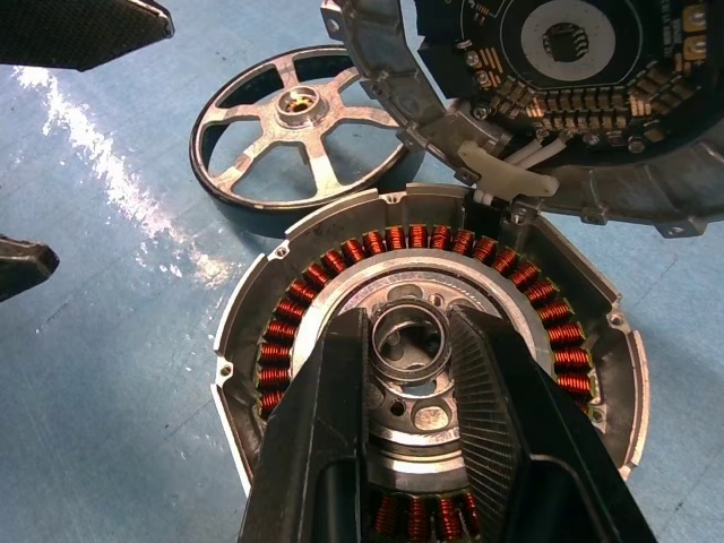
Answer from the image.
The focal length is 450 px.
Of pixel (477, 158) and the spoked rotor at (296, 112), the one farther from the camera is the spoked rotor at (296, 112).
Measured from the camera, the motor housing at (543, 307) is 11.0 cm away.
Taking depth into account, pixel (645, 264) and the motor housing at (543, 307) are 5.6 cm apart.
